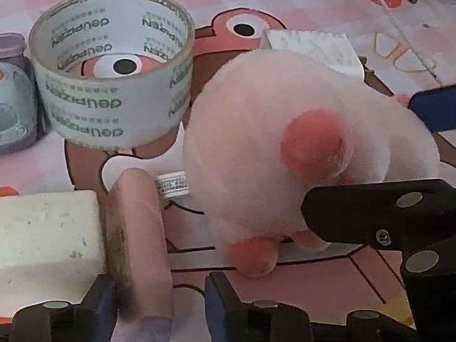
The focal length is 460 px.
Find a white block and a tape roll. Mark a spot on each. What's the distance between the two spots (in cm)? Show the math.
White block: at (21, 252), depth ≈ 14.6 cm
Tape roll: at (127, 110), depth ≈ 20.8 cm
Difference across the image ≈ 6.3 cm
Depth difference = 20.8 - 14.6 = 6.2 cm
Distance = √(difference across the image² + depth difference²) = √(6.3² + 6.2²) = 8.8 cm
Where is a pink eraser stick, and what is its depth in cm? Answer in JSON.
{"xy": [134, 221], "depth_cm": 17.2}
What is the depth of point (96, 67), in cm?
26.8
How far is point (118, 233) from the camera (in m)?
0.174
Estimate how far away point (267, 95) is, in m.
0.147
